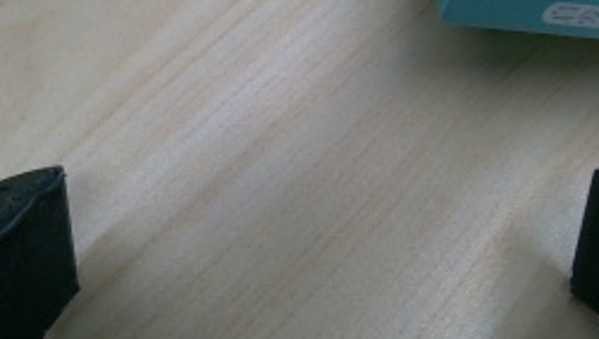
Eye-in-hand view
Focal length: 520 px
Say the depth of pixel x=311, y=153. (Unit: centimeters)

10.7 cm

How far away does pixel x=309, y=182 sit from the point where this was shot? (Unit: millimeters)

104 mm

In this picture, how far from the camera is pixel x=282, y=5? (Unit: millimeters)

124 mm

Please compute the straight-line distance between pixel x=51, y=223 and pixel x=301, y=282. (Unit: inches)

1.7 in

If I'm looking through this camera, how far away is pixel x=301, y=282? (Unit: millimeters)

96 mm

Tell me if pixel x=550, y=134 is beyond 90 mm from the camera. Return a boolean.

true

